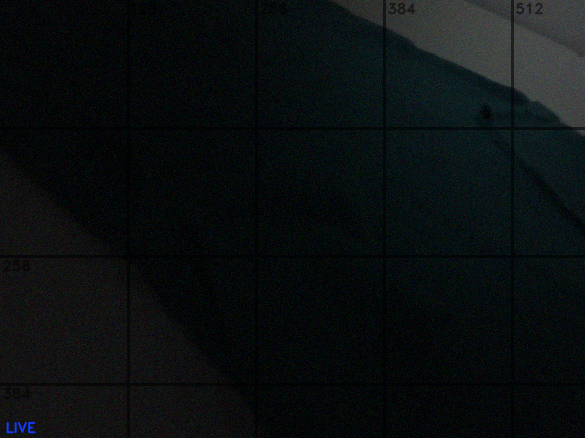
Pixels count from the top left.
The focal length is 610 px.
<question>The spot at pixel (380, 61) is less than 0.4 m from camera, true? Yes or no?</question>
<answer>No.</answer>
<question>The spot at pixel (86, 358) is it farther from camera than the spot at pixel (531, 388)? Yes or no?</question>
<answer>No.</answer>
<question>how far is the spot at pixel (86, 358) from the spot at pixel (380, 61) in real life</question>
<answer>0.480 m.</answer>
